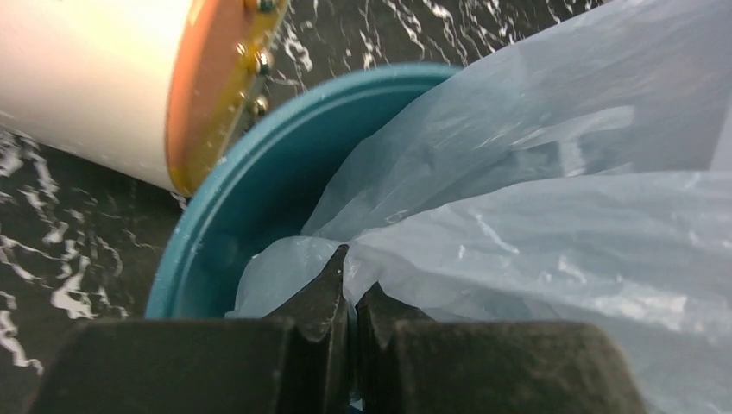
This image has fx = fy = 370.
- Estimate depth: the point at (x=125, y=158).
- Relative to the camera, the point at (x=125, y=158) sits at a depth of 22.3 centimetres.
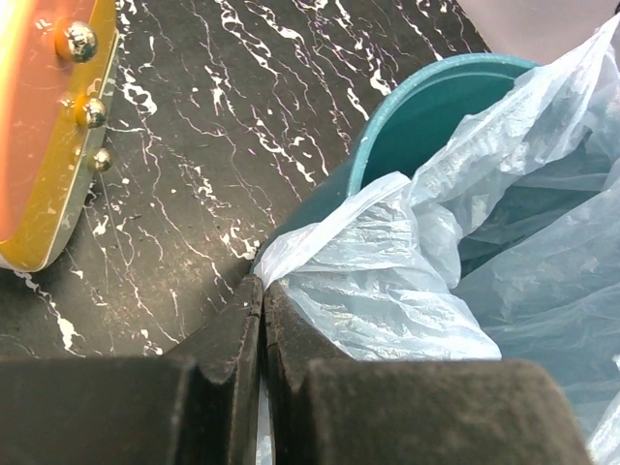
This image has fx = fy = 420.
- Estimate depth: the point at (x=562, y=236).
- Relative to the camera, the point at (x=562, y=236) sits at a depth of 27.0 centimetres.
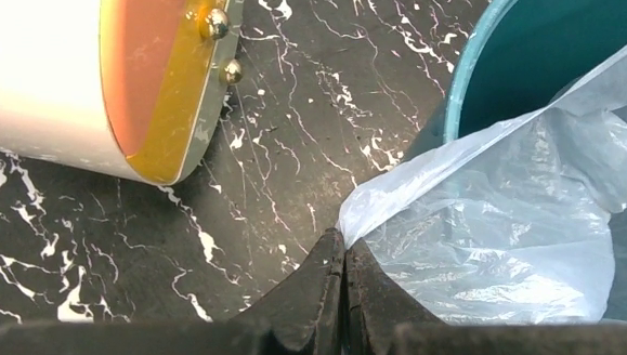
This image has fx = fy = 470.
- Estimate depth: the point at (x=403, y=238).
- Relative to the camera, the point at (x=403, y=238) sits at a depth of 17.0 centimetres.
